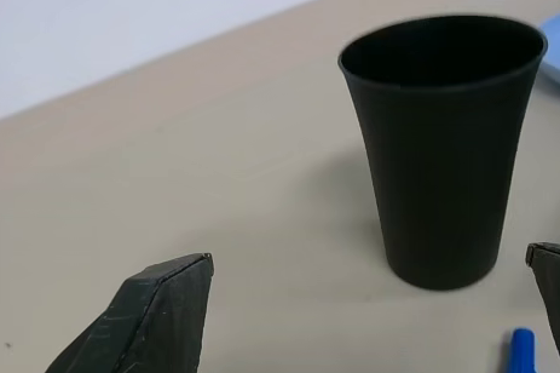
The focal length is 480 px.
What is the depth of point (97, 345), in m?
0.07
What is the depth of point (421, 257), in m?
0.21
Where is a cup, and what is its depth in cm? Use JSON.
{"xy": [443, 148], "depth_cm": 17.5}
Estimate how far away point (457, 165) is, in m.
0.18
